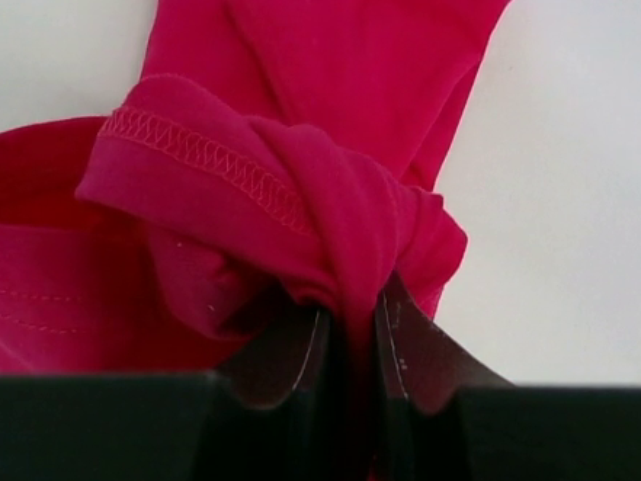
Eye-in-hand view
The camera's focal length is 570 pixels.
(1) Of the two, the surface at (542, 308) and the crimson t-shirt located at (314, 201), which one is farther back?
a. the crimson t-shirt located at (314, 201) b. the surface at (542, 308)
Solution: b
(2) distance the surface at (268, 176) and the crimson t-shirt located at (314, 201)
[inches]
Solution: 0.4 in
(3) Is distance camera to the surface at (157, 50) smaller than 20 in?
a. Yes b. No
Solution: a
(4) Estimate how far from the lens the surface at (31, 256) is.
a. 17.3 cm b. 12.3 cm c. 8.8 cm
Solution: b
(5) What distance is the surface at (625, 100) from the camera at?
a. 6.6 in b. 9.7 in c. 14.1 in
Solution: c
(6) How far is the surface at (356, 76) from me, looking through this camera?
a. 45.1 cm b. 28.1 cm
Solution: b
